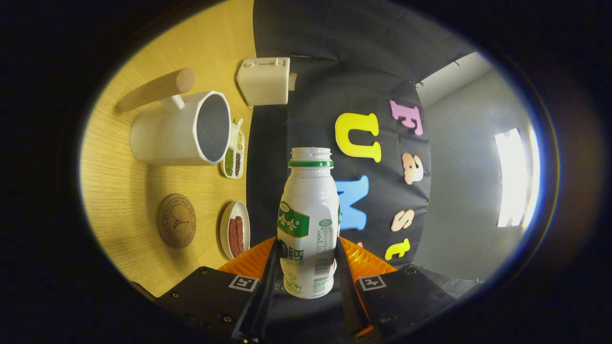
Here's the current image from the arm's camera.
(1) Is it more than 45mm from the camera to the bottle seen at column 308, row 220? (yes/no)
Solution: Yes
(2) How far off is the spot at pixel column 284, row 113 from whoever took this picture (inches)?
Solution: 31.8in
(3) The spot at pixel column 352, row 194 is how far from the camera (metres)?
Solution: 0.898m
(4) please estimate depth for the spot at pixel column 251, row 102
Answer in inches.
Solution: 21.3in
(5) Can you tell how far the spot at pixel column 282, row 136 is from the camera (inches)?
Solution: 31.7in
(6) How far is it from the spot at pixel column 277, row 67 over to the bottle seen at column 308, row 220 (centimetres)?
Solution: 53.7cm
